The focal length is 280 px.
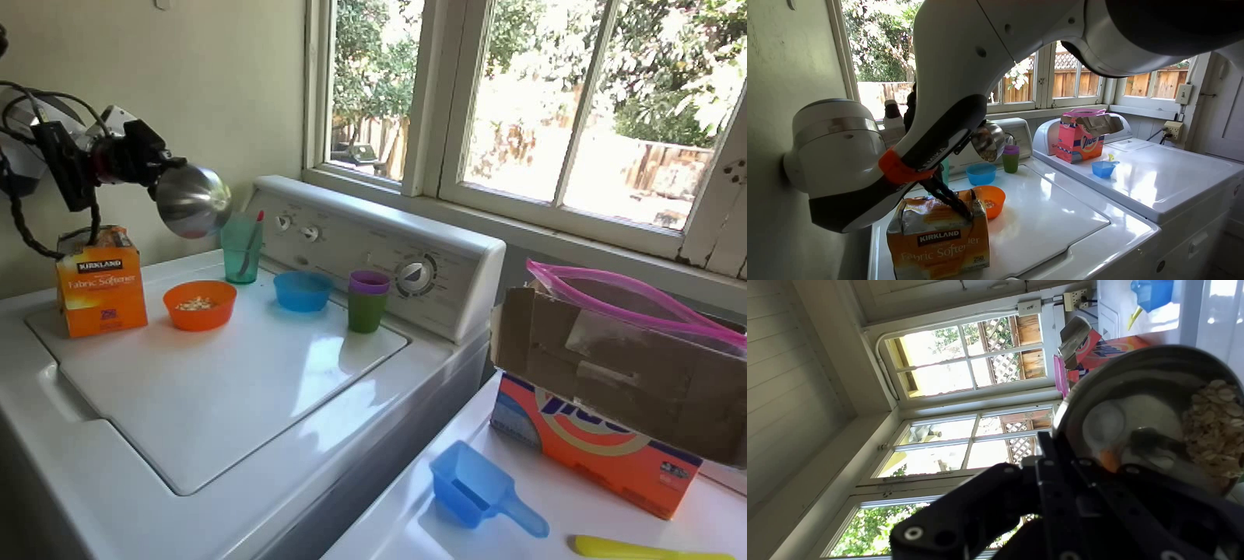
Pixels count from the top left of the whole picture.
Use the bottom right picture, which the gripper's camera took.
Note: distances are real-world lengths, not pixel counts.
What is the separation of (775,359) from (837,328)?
1.011 feet

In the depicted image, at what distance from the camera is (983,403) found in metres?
1.624

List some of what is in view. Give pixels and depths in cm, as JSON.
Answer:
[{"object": "bowl", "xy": [1135, 385], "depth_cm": 17.1}]

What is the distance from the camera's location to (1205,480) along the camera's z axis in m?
0.176

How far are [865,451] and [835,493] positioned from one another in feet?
0.841

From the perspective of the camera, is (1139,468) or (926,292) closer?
(1139,468)

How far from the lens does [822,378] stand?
57.99 inches

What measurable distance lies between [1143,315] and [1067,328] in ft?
0.667

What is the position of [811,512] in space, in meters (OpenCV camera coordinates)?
(-0.634, 0.313, 0.974)

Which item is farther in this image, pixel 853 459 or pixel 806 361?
pixel 806 361

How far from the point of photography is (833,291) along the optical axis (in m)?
1.327

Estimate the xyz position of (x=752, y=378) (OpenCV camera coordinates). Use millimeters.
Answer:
(-957, -167, 1115)

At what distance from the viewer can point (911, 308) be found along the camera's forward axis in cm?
147.6

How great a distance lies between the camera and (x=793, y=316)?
1351mm

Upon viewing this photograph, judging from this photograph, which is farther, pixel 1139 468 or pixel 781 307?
pixel 781 307

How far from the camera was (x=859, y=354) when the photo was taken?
4.781 ft

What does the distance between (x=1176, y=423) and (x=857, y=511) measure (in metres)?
1.162

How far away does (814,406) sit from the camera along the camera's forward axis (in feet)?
4.564
